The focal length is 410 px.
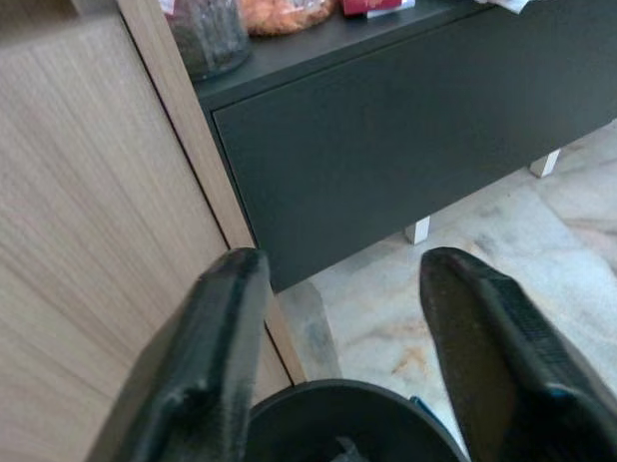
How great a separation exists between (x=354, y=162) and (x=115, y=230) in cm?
34.2

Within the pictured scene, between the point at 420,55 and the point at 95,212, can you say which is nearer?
the point at 95,212

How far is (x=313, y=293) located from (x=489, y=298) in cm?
86.3

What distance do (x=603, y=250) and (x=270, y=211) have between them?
0.80m

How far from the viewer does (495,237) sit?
0.94 meters

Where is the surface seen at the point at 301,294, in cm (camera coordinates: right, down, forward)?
(-1.8, 14.6, 92.6)

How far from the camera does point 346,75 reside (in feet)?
1.43

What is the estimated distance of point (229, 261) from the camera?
0.09 metres

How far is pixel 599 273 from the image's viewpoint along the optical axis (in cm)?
84.1

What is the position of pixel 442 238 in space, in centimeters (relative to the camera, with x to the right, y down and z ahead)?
(32.4, 1.9, 96.9)

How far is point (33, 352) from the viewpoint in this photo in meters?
0.26

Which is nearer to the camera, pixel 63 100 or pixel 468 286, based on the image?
pixel 468 286

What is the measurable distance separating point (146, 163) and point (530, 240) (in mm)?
929

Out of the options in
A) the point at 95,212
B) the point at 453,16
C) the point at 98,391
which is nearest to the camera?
the point at 95,212

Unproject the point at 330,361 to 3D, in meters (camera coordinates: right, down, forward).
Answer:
(0.045, 0.264, 0.811)

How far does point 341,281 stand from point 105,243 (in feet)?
2.39

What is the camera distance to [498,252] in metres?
0.92

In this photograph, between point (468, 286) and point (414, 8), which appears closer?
point (468, 286)

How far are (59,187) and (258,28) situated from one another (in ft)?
1.10

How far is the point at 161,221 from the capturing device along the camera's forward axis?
0.811ft

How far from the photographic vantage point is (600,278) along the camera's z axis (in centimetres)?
83.4

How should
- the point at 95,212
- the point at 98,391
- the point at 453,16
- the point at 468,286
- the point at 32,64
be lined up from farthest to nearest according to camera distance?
the point at 453,16, the point at 98,391, the point at 95,212, the point at 32,64, the point at 468,286

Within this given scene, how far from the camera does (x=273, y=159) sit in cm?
45.7
